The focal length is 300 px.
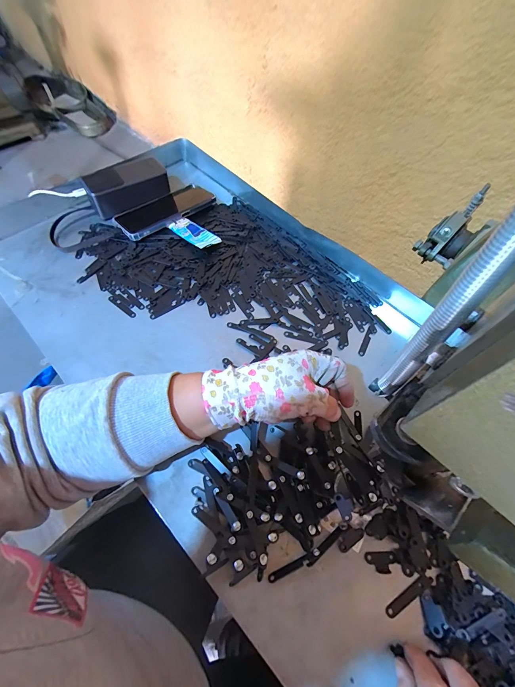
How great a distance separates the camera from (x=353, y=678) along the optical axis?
0.246m

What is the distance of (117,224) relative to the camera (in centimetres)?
49.8

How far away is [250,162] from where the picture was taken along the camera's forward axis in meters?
1.479

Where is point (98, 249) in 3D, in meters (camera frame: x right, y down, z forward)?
(-0.246, -0.144, 0.468)

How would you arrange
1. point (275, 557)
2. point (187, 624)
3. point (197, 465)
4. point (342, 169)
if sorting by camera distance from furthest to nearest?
point (342, 169)
point (187, 624)
point (197, 465)
point (275, 557)

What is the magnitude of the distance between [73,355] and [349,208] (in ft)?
3.888

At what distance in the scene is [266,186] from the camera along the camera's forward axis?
1504 millimetres

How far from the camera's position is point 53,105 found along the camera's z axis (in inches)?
78.05

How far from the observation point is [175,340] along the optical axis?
394mm

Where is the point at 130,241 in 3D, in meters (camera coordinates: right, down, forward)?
(-0.196, -0.158, 0.470)

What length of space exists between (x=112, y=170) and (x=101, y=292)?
20.7 centimetres

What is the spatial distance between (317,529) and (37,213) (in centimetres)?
59.9

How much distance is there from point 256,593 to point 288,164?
1.449 meters

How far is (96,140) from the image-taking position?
197.9 centimetres

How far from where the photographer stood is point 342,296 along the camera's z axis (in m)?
0.448

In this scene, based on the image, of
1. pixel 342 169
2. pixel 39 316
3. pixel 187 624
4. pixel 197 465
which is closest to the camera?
pixel 197 465

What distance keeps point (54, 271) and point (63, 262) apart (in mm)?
20

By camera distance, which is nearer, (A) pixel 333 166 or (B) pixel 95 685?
(B) pixel 95 685

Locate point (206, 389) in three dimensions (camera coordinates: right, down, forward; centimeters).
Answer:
(-4.6, 4.1, 27.1)

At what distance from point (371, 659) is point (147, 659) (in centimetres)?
21.8

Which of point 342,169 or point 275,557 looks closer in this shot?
point 275,557

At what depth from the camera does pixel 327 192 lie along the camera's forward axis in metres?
1.273

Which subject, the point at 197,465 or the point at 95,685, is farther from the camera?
the point at 197,465
